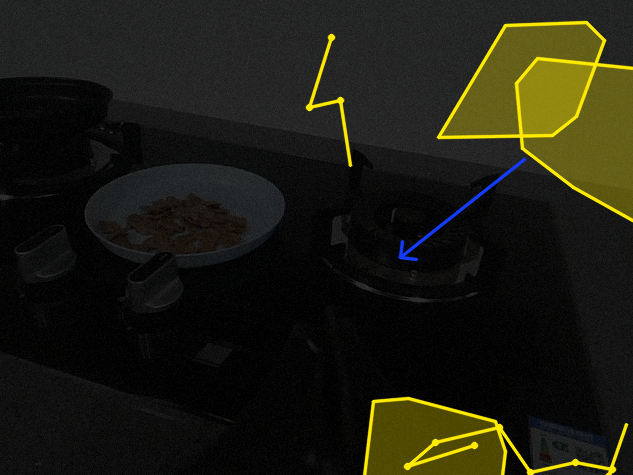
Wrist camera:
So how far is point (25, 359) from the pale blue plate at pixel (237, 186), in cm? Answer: Estimated: 26.9cm.
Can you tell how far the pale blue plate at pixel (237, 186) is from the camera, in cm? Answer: Roughly 53.1cm.
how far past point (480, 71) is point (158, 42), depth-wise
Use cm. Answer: Point (158, 42) is farther by 10.8cm.
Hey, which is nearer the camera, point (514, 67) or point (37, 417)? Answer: Point (37, 417) is in front.
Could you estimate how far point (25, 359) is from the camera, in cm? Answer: I'd estimate 32.0cm.
